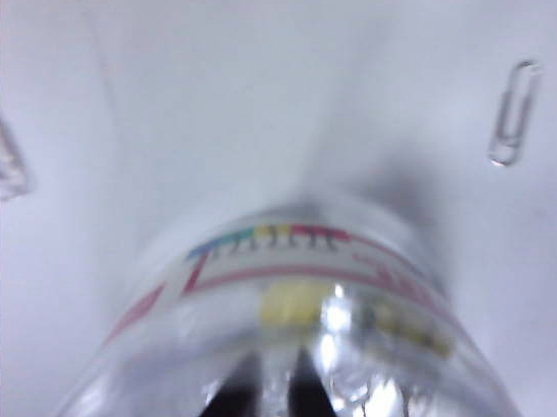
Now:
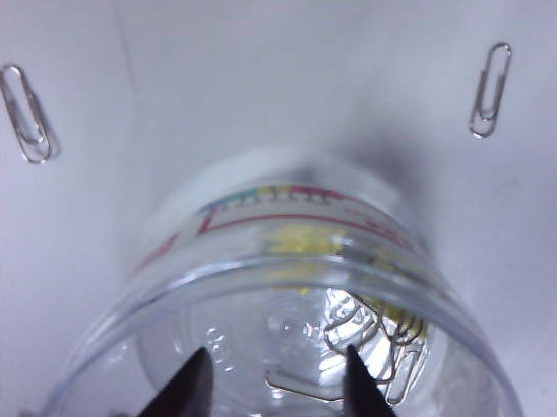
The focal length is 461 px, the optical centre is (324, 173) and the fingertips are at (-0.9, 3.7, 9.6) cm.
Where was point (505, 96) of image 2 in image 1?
[530, 121]
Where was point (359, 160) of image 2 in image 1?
[367, 193]
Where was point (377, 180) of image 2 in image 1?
[387, 213]
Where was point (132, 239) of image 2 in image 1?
[116, 284]
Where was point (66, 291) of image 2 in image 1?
[43, 342]
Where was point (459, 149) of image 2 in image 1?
[478, 179]
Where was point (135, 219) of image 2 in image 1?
[118, 262]
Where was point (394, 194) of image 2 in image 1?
[406, 228]
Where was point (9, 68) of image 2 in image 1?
out of view
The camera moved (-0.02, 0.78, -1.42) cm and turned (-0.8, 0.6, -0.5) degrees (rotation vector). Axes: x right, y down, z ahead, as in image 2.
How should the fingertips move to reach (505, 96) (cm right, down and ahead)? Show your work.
Same point in image 1: (530, 121)
Lens distortion: small
Without the rotation = (530, 121) rotated by (0.8, -0.6, 0.5) degrees = (525, 117)
Shift in y = 117 - 96 = 21 px
Pixels from centre = 117 - 173 = -56 px
Depth = (focal length * move down - pixels from centre * move ahead) / shift = (461 * 0.78 - (-56) * (-1.42)) / 21 = (359.58 - 79.52) / 21 = 280.06 / 21 = 13.3 cm
Right of the camera = (x - centre x) * depth / focal length = (505 - 324) * 13.3 / 461 = 5.2 cm
Down from the camera = (y - centre y) * depth / focal length = (96 - 173) * 13.3 / 461 = -2.2 cm
From the fingertips = (right, down, depth) - fingertips = (5.2, -2.2, 13.3) - (-0.9, 3.7, 9.6) = (6.1, -5.9, 3.7) cm
Between the fingers? no
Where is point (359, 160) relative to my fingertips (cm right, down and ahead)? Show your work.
Same point in image 1: (367, 193)
Lens distortion: small
Without the rotation = (367, 193) rotated by (0.8, -0.6, 0.5) degrees = (362, 187)
Shift in y = 187 - 160 = 27 px
Pixels from centre = 187 - 173 = 14 px
Depth = (focal length * move down - pixels from centre * move ahead) / shift = (461 * 0.78 - 14 * (-1.42)) / 27 = (359.58 - (-19.88)) / 27 = 379.46 / 27 = 14.1 cm
Right of the camera = (x - centre x) * depth / focal length = (359 - 324) * 14.1 / 461 = 1.1 cm
Down from the camera = (y - centre y) * depth / focal length = (160 - 173) * 14.1 / 461 = -0.4 cm
From the fingertips = (right, down, depth) - fingertips = (1.1, -0.4, 14.1) - (-0.9, 3.7, 9.6) = (2.0, -4.1, 4.5) cm
Between the fingers? no
